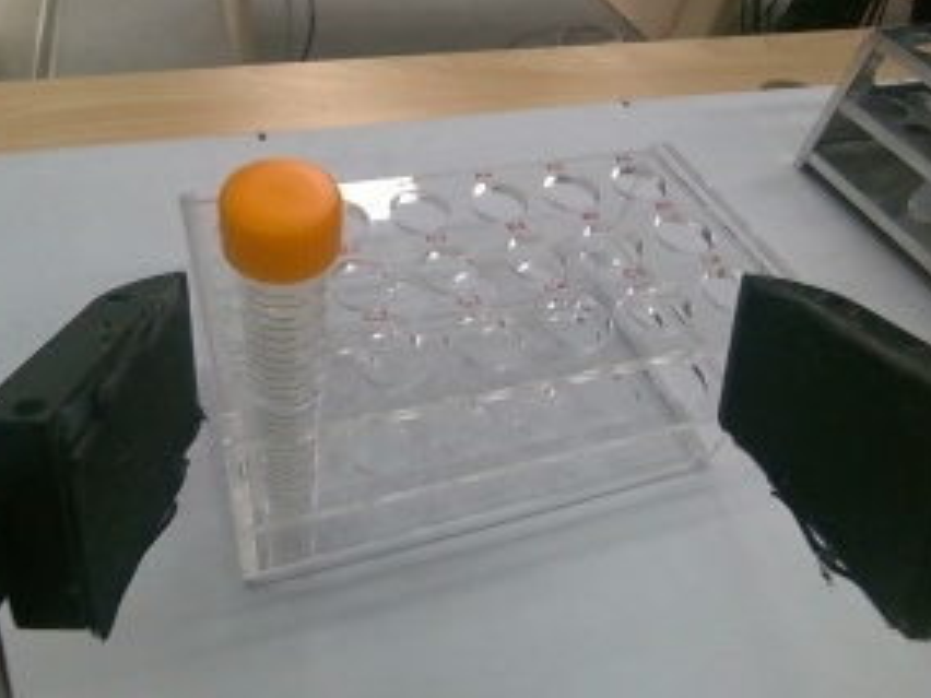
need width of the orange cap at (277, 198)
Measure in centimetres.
1.9
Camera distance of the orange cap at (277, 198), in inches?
4.6
